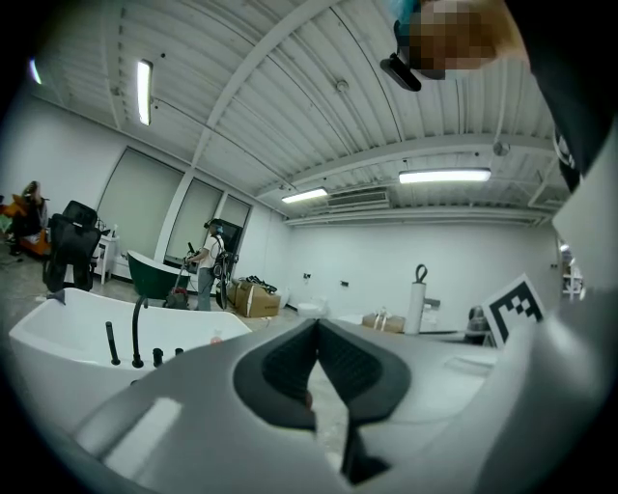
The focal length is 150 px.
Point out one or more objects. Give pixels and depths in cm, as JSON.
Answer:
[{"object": "person", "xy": [208, 275], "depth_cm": 164.4}]

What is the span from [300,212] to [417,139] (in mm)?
3342

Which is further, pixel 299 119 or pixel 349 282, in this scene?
pixel 349 282

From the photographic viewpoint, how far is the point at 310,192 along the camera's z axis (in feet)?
8.127

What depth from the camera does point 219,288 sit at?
1.749m

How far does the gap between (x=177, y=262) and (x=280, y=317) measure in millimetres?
2517

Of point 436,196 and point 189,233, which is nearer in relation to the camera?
point 436,196

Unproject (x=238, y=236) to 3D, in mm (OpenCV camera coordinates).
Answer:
(-1872, -237, 3476)

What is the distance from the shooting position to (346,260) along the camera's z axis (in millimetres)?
3154

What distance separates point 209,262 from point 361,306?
2717mm

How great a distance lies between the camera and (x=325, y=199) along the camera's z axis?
126.09 inches

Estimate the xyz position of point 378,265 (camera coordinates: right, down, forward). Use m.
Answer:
(1.315, 0.389, 2.696)

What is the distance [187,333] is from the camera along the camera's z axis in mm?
667

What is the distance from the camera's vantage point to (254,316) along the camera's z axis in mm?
2486

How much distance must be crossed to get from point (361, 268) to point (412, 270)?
991 mm

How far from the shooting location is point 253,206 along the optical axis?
361.5 cm

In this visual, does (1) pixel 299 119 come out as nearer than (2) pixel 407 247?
Yes

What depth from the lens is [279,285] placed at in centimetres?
418.1
